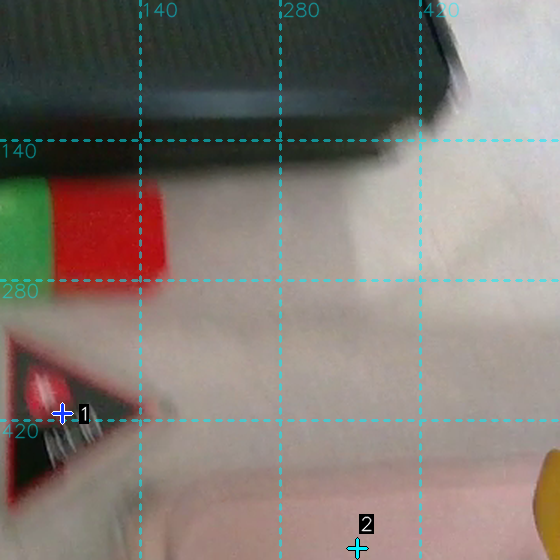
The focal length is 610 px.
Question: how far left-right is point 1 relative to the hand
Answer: 5.5 centimeters to the left

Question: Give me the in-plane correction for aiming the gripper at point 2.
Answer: 3.1 centimeters to the right, 5.2 centimeters down

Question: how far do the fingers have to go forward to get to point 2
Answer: 3.0 centimeters

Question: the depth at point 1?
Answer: 20.6 centimeters

